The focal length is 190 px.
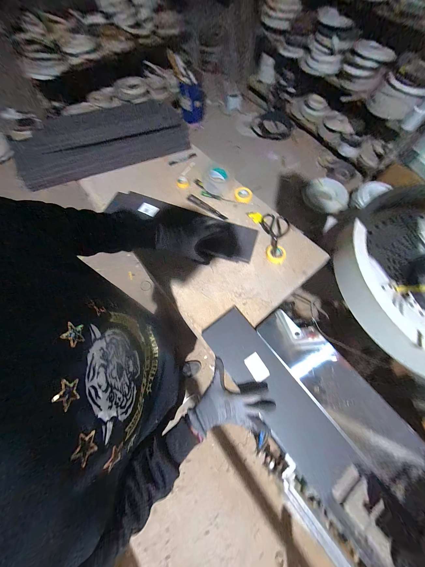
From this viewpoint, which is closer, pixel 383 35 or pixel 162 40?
pixel 383 35

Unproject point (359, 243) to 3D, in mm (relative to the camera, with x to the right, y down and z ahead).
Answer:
(481, -131, 610)

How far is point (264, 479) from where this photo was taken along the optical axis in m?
1.14

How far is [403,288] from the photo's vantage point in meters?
0.58

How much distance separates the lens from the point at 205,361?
137.8 cm

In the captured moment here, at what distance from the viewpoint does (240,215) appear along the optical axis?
27.80 inches

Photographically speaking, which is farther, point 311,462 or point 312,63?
point 312,63

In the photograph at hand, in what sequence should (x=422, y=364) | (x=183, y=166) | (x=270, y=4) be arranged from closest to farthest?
1. (x=422, y=364)
2. (x=183, y=166)
3. (x=270, y=4)

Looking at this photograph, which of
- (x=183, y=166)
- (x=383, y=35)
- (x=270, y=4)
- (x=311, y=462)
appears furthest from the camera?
(x=270, y=4)

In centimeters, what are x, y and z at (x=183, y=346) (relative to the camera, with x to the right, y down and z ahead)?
(-23.1, 49.4, 146.4)

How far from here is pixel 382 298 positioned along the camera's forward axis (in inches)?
22.74

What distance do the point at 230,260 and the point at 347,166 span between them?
218.1 centimetres

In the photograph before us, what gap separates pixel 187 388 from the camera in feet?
4.24

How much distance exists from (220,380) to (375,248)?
67.3 centimetres

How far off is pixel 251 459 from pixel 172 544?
0.65 meters

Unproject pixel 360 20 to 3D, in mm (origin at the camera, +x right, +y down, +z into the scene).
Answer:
(1052, -1865, 1328)

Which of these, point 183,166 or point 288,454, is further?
point 183,166

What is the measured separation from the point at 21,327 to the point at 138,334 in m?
0.23

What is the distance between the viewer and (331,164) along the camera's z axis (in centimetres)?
201.0

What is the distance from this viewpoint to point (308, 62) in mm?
1644

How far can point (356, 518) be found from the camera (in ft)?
1.34

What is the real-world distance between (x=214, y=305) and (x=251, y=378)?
0.22 m

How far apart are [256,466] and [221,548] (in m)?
0.46
